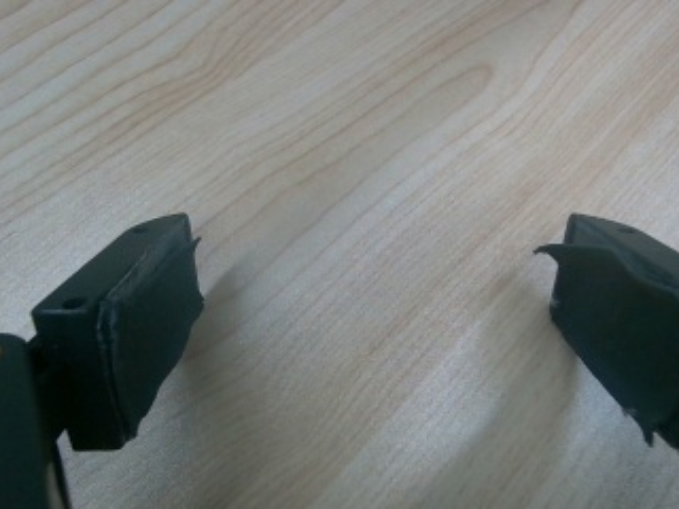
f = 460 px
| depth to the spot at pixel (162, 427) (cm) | 10 |
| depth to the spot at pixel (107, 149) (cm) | 12 |
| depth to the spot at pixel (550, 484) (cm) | 9 |
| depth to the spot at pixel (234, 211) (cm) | 12 |
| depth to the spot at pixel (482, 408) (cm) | 10 |
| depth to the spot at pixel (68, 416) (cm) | 7 |
